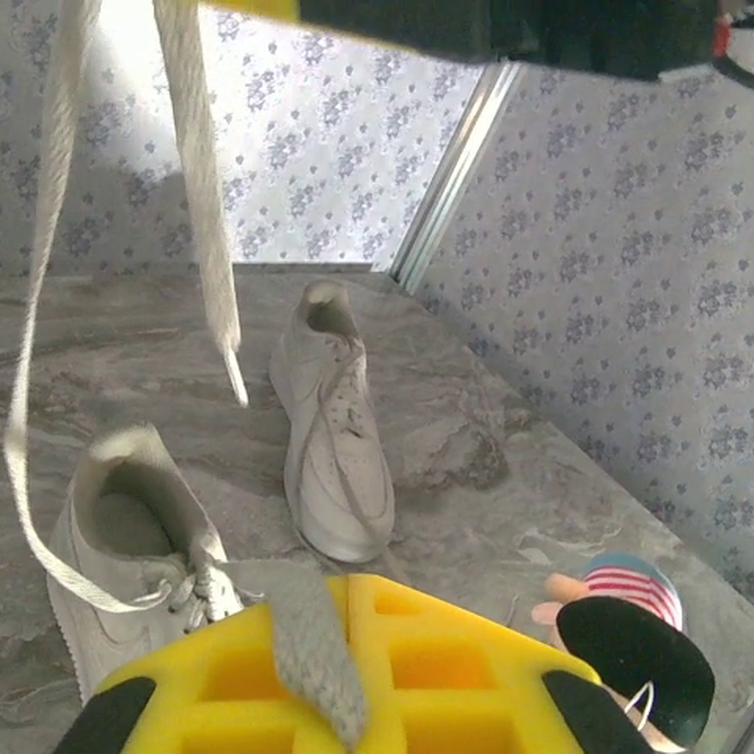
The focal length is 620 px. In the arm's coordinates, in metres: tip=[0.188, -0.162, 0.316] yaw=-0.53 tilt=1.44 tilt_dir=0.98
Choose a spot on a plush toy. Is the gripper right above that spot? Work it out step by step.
Plush toy: pixel (616, 616)
Going straight down, the gripper lands: below the image
Error right in the image ≈ 0.311 m
Error up in the image ≈ 0.224 m
Image right, in the arm's axes = (cos(yaw), sin(yaw)) = (cos(-0.53), sin(-0.53)) = (0.863, -0.506)
Image up, in the arm's axes = (-sin(yaw), cos(yaw)) = (0.506, 0.863)
Move = error right × image right + error up × image up = 0.311 × (0.863, -0.506) + 0.224 × (0.506, 0.863) = (0.382, 0.036) m
Goal = tip + move = (0.188, -0.162) + (0.382, 0.036) = (0.570, -0.126) m
Distance to move = √(0.382² + 0.036²) = 0.384 m
Lined up (within 0.02 m)? 0.384 ≥ 0.02, so no
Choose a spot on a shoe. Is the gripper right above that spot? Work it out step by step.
Shoe: pixel (336, 479)
Going straight down, the gripper lands: below the image
Error right in the image ≈ 0.094 m
Error up in the image ≈ 0.305 m
Image right, in the arm's axes = (cos(yaw), sin(yaw)) = (cos(-0.53), sin(-0.53)) = (0.863, -0.506)
Image up, in the arm's axes = (-sin(yaw), cos(yaw)) = (0.506, 0.863)
Move = error right × image right + error up × image up = 0.094 × (0.863, -0.506) + 0.305 × (0.506, 0.863) = (0.235, 0.216) m
Goal = tip + move = (0.188, -0.162) + (0.235, 0.216) = (0.423, 0.054) m
Distance to move = √(0.235² + 0.216²) = 0.319 m
Lined up (within 0.02 m)? 0.319 ≥ 0.02, so no
